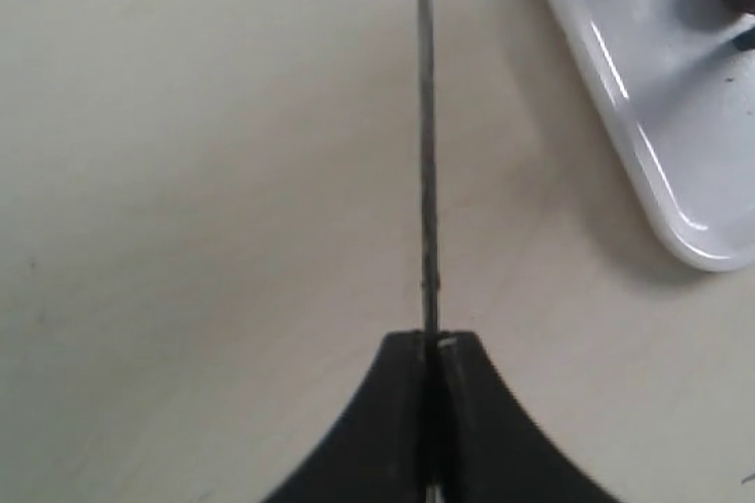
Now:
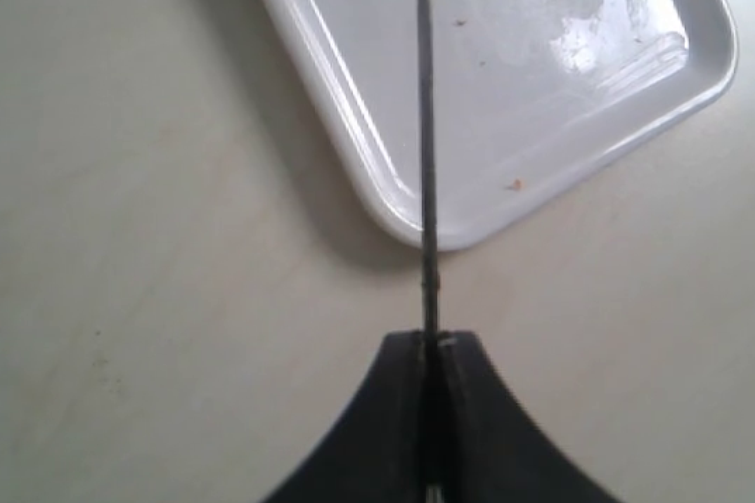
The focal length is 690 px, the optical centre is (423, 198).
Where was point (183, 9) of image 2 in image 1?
[522, 82]
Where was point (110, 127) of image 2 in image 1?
[476, 170]
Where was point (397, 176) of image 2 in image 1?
[678, 208]
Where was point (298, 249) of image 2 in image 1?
[602, 264]
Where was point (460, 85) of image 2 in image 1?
[729, 132]
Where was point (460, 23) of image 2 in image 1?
[729, 79]
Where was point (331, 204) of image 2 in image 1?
[625, 229]
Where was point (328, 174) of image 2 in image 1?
[623, 206]
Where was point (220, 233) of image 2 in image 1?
[547, 250]
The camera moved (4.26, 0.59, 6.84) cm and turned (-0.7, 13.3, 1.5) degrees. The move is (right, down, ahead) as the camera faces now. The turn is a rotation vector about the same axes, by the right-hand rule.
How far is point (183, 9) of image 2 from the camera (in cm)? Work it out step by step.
Same point in image 1: (522, 82)
Lens distortion: small
Without the rotation = (522, 82) rotated by (0.7, -13.3, -1.5) degrees = (358, 74)
Parallax in x = 358 − 183 = 175 px
Pixels from centre = 358 − 423 = -65 px
Depth = (focal length × move right − pixels from centre × move ahead) ÷ parallax = (690 × 4.26 − (-65) × 6.84) ÷ 175 = (2939.4 − (-444.6)) ÷ 175 = 3384 ÷ 175 = 19.3 cm
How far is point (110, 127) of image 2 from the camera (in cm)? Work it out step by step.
Same point in image 1: (476, 170)
Lens distortion: small
Without the rotation = (476, 170) rotated by (0.7, -13.3, -1.5) degrees = (314, 162)
Parallax in x = 314 − 110 = 204 px
Pixels from centre = 314 − 423 = -109 px
Depth = (focal length × move right − pixels from centre × move ahead) ÷ parallax = (690 × 4.26 − (-109) × 6.84) ÷ 204 = (2939.4 − (-745.56)) ÷ 204 = 3684.96 ÷ 204 = 18.1 cm
